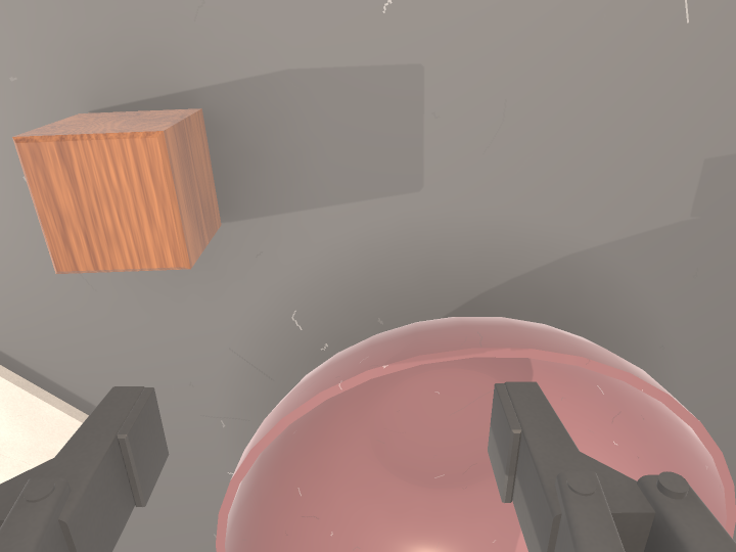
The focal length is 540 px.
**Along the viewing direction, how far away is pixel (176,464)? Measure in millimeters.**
250 mm

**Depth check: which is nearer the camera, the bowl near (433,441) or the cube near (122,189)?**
the cube

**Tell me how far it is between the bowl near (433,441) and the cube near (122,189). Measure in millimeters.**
163 mm

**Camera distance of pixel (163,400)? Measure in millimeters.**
234 mm

